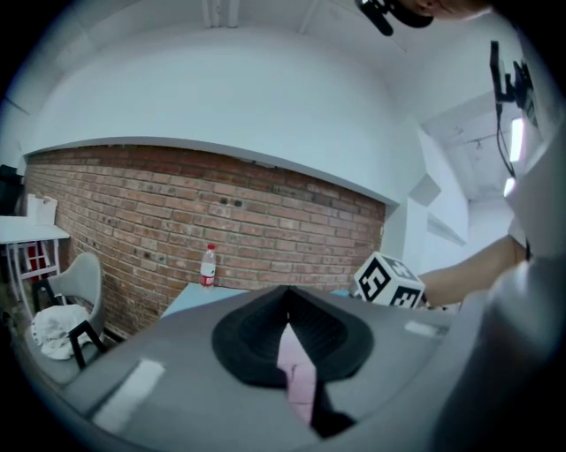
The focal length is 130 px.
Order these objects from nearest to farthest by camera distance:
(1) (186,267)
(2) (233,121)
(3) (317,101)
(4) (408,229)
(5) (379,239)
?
(2) (233,121) → (1) (186,267) → (3) (317,101) → (4) (408,229) → (5) (379,239)

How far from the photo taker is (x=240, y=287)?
64.3 cm

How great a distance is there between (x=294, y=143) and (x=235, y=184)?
1.157 feet

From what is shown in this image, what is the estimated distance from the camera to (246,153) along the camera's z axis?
1.841 ft

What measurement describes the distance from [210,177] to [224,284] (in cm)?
55.7

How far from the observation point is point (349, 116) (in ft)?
2.267

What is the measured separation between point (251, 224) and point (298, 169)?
0.371 meters

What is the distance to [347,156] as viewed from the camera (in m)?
0.670

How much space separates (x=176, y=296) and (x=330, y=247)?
3.038ft

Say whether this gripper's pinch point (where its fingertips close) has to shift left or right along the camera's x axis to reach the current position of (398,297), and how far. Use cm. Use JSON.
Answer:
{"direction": "right", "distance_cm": 13.3}

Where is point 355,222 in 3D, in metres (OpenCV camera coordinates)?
(0.482, 0.011, 0.848)

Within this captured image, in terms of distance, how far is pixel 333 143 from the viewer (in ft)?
2.124

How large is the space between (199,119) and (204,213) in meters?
0.454

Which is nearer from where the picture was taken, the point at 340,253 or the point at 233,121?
the point at 233,121

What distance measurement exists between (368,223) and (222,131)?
3.460ft

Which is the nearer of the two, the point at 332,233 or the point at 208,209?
the point at 208,209

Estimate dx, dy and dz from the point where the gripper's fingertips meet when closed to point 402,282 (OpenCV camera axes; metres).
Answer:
(0.133, 0.021, 0.011)

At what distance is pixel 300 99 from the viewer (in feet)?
1.964

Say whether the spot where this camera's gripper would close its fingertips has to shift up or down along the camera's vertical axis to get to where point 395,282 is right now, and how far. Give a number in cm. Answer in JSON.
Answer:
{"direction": "down", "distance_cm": 2.0}

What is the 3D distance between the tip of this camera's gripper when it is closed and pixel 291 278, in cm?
66.8

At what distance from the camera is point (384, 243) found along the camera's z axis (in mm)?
904

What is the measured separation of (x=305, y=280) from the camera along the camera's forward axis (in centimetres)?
74.2

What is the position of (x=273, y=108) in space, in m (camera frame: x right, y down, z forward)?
(-0.058, -0.579, 0.559)

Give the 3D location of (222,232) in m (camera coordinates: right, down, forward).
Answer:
(-0.312, 0.057, 0.626)

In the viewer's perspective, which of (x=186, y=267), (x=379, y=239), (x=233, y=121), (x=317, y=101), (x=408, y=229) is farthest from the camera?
(x=379, y=239)

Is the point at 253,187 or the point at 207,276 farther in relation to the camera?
the point at 253,187

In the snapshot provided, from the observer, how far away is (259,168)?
679mm
